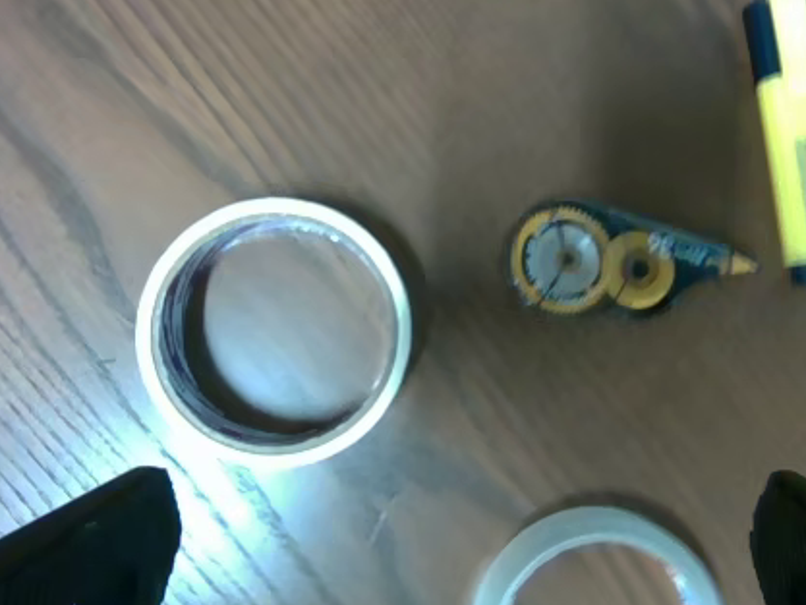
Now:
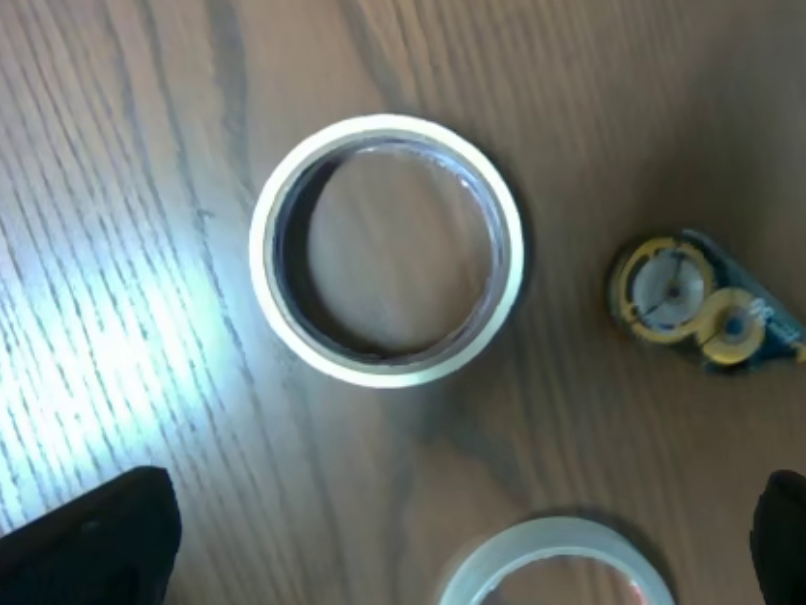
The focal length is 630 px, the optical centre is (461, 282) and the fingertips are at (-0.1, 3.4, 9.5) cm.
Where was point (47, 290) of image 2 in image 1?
out of view
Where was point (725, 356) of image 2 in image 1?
[644, 300]
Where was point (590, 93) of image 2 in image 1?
[418, 108]
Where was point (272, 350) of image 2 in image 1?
[217, 464]
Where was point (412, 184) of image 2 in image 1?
[286, 259]
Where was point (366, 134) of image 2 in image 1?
[212, 233]
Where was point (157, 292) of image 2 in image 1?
[89, 451]
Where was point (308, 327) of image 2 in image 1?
[235, 430]
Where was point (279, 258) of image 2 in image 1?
[185, 375]
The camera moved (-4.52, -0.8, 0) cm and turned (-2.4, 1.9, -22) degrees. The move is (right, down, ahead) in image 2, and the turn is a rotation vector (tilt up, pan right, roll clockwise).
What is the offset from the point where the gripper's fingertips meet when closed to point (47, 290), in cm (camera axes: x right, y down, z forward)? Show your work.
Same point in image 1: out of view, so can't triangulate
Depth by eye ~ 21.5 cm
Right of the camera ~ -14.3 cm
Down from the camera ~ 0.3 cm
Offset = (right, down, depth) - fingertips = (-14.3, 0.3, 21.5) - (-0.1, 3.4, 9.5) = (-14.2, -3.1, 12.0) cm
Between the fingers? no
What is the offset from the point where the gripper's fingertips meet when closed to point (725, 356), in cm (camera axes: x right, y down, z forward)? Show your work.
Same point in image 1: (644, 300)
Lens distortion: small
With the camera's turn undone = (644, 300) rotated by (2.4, -1.9, 22) degrees = (607, 337)
Parallax in x = 607 - 725 = -118 px
Pixels from centre = 607 - 461 = 146 px
Depth = (focal length * move right - pixels from centre * move ahead) / parallax = (630 * (-4.52) - 146 * 0) / (-118) = (-2847.6 - 0) / (-118) = -2847.6 / (-118) = 24.1 cm
Right of the camera = (x - centre x) * depth / focal length = (725 - 461) * 24.1 / 630 = 10.1 cm
Down from the camera = (y - centre y) * depth / focal length = (356 - 282) * 24.1 / 630 = 2.8 cm
Offset = (right, down, depth) - fingertips = (10.1, 2.8, 24.1) - (-0.1, 3.4, 9.5) = (10.2, -0.6, 14.6) cm
Between the fingers? no
